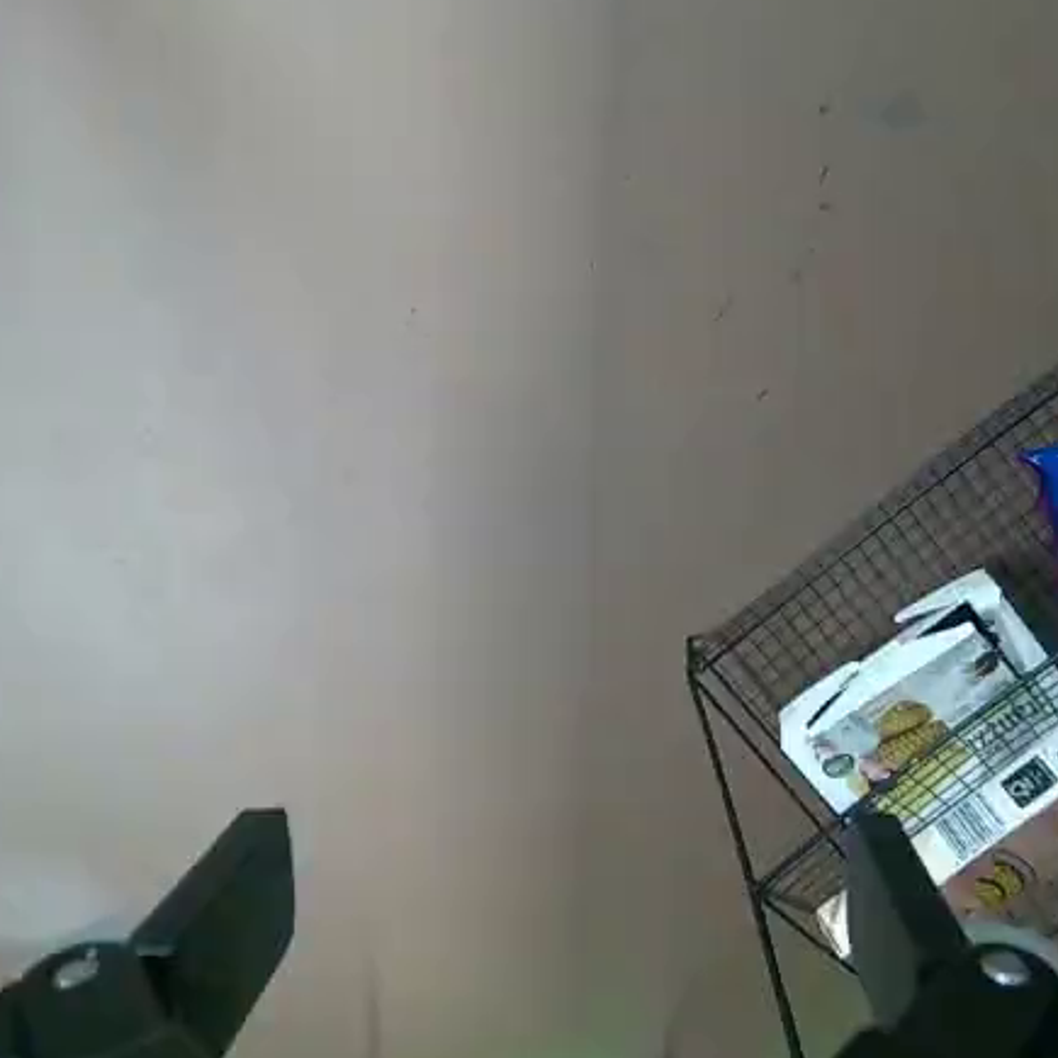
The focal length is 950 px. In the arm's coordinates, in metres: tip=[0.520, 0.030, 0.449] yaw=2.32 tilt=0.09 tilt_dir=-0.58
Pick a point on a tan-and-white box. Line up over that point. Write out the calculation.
Tan-and-white box: pixel (947, 728)
Spot straight below the gripper: (676, 482)
Gap right in the image: about 0.160 m
Gap up in the image: about -0.136 m
Image right, in the arm's axes = (cos(yaw), sin(yaw)) = (cos(2.32), sin(2.32)) = (-0.681, 0.732)
Image up, in the arm's axes = (-sin(yaw), cos(yaw)) = (-0.732, -0.681)
Move = gap right * image right + gap up * image up = 0.160 * (-0.681, 0.732) + (-0.136) * (-0.732, -0.681) = (-0.009, 0.210) m
Goal = tip + move = (0.520, 0.030) + (-0.009, 0.210) = (0.511, 0.240) m
Distance to move = sqrt((-0.009)^2 + 0.210^2) = 0.210 m
Already lined up (within 0.02 m)? 0.210 >= 0.02, so no
